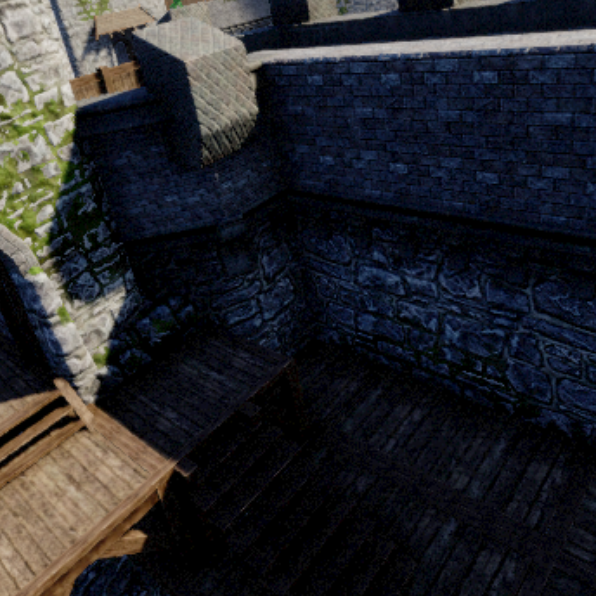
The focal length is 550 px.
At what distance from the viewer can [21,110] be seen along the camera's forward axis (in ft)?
26.4

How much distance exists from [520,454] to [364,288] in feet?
13.7

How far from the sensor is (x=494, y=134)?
26.0ft

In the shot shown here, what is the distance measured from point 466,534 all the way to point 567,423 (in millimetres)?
2804

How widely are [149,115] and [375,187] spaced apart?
13.5 feet

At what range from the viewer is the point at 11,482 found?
8.99m

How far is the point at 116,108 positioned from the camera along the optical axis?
8856 millimetres

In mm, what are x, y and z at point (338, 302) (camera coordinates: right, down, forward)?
(888, 10, 12887)

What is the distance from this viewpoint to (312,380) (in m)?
13.0

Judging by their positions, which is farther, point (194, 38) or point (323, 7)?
point (323, 7)

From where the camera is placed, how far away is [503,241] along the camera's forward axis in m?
8.87

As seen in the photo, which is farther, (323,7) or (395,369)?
(323,7)

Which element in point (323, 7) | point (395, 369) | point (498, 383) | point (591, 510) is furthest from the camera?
point (323, 7)

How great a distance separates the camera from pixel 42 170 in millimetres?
8586

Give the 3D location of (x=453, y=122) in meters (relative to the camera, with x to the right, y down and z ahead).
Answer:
(2.30, -2.67, 8.20)

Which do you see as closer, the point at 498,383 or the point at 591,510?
the point at 591,510

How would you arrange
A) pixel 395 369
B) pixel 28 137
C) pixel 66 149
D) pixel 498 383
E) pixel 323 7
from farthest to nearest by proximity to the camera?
pixel 323 7
pixel 395 369
pixel 498 383
pixel 66 149
pixel 28 137

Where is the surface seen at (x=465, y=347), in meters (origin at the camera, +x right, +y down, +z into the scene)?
(3.18, 0.86, 11.16)

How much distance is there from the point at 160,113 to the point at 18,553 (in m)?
6.87

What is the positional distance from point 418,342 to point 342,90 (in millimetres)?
5469

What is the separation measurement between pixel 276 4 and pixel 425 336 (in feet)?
31.5

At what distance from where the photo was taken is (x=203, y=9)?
46.0ft

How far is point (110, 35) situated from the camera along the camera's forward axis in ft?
131
